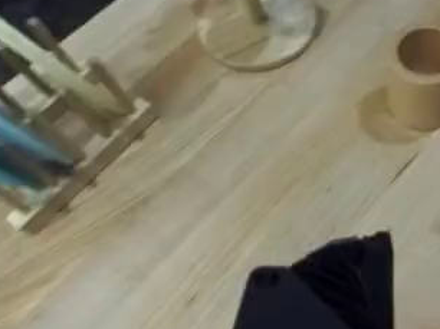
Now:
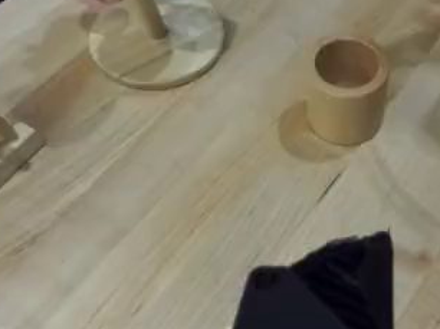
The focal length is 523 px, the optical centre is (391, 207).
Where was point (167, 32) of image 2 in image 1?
[266, 18]
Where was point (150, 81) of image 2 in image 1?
[249, 63]
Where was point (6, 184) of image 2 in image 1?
[125, 151]
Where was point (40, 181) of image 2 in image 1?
[153, 150]
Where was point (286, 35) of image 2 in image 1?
[373, 22]
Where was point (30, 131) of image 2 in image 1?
[147, 105]
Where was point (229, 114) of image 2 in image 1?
[315, 96]
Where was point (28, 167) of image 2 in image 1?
[143, 137]
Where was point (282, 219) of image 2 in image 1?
[357, 196]
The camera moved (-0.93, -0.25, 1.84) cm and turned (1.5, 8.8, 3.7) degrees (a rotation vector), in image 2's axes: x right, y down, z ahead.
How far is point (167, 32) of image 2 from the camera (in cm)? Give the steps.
Same point in image 1: (266, 18)
Lens distortion: small
Without the rotation = (266, 18) rotated by (-1.5, -8.8, -3.7) degrees = (166, 35)
Disparity in y = 35 − 32 = 3 px, too small to triangulate
Depth ≈ 41.0 cm
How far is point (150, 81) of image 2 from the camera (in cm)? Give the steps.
Same point in image 1: (249, 63)
Lens distortion: small
Without the rotation = (249, 63) rotated by (-1.5, -8.8, -3.7) degrees = (150, 82)
Disparity in y = 82 − 81 = 1 px, too small to triangulate
Depth ≈ 39.2 cm
